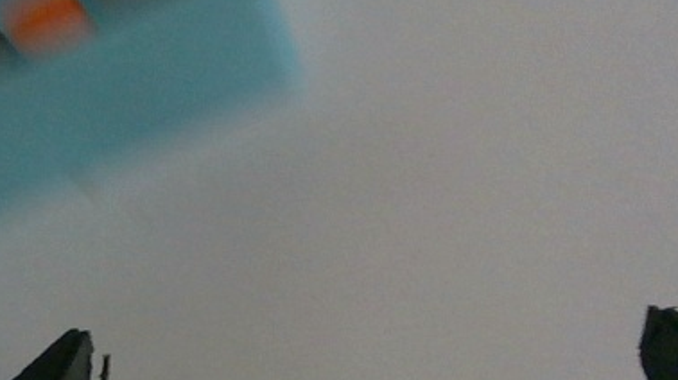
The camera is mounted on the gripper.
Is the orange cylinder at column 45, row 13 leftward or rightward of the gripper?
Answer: Measured against the claw, the orange cylinder at column 45, row 13 lies left.
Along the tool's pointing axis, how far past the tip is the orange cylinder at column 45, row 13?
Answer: The orange cylinder at column 45, row 13 lies ahead of the gripper tips, along the gripper axis, by 12.7 inches.
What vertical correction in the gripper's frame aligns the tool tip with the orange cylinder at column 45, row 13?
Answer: The gripper's vertical error to the orange cylinder at column 45, row 13, expressed in its own frame, is 2.1 inches down.
